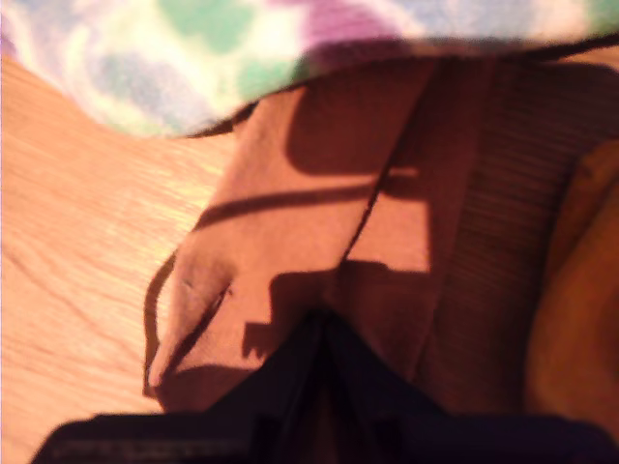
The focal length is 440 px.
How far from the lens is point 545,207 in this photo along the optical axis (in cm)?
12.8

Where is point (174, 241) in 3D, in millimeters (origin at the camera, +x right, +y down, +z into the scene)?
(-44, 2, 136)

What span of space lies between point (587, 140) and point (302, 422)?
110 millimetres

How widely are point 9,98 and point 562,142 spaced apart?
0.166 m

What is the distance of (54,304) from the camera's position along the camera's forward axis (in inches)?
5.49

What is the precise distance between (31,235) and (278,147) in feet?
0.277

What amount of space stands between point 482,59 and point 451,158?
28mm

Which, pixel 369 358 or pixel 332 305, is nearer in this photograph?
pixel 369 358

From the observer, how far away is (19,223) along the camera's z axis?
0.452ft

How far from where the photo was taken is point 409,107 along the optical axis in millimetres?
120

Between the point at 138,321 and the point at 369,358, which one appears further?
the point at 138,321

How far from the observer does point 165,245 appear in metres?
0.136

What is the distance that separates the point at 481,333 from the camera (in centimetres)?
13.1

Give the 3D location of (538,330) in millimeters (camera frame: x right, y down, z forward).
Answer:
(56, 24, 111)

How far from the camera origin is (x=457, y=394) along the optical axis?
13.3cm

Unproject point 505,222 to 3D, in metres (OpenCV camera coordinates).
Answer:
(0.056, -0.003, 0.129)

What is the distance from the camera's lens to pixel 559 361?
0.344 ft

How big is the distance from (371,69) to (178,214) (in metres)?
0.071

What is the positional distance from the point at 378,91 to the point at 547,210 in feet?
0.198

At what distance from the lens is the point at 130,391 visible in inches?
5.50
